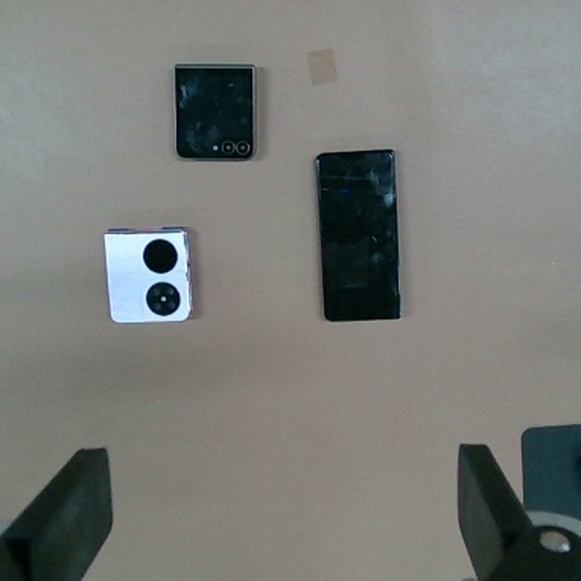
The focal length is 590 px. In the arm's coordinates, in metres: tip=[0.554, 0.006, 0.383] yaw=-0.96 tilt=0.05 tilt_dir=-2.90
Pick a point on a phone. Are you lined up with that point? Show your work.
Phone: at (358, 181)
Where the gripper would land: (320, 246)
Gap right in the picture ≈ 0.035 m
Gap up in the picture ≈ 0.060 m
Picture right, in the arm's axes = (cos(yaw), sin(yaw)) = (cos(-0.96), sin(-0.96)) = (0.574, -0.819)
Picture up, in the arm's axes = (-sin(yaw), cos(yaw)) = (0.819, 0.574)
Move = gap right · picture right + gap up · picture up = 0.035 · (0.574, -0.819) + 0.060 · (0.819, 0.574) = (0.069, 0.006) m
New position = tip + move = (0.554, 0.006) + (0.069, 0.006) = (0.623, 0.012) m
Distance to move = √(0.069² + 0.006²) = 0.069 m
Lined up (within 0.02 m)? 0.069 ≥ 0.02, so no
